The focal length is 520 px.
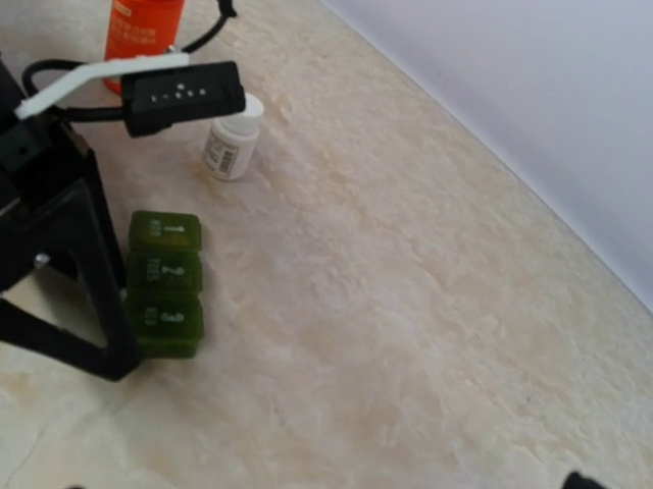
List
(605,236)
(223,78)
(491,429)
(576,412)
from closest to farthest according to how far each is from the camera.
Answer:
(223,78)
(491,429)
(576,412)
(605,236)

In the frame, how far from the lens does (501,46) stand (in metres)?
0.539

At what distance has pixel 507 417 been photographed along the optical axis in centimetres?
33.6

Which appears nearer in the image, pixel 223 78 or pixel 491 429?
pixel 223 78

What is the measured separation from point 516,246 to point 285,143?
23.1 centimetres

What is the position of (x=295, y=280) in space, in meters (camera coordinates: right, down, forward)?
(-0.017, 0.024, 0.343)

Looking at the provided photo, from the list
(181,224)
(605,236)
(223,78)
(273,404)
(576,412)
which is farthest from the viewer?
(605,236)

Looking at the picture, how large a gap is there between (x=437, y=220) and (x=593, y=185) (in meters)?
0.214

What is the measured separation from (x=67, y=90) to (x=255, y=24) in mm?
404

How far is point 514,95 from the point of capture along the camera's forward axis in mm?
549

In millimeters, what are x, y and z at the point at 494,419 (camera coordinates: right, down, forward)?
(116, 118, 331)

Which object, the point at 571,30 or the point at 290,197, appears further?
the point at 571,30

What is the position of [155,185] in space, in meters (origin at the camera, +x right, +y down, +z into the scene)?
(-0.114, -0.041, 0.348)

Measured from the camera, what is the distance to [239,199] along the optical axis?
14.57 inches

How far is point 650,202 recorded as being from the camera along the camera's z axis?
1.586 ft

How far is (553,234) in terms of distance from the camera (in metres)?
0.504

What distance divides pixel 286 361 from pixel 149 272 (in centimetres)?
9.4

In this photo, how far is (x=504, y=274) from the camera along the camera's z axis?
0.431 m

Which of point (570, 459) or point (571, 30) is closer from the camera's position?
point (570, 459)

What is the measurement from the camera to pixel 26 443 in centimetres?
21.8

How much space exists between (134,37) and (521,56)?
0.399m

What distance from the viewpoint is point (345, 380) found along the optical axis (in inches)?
12.14

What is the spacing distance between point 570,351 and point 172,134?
0.365 meters
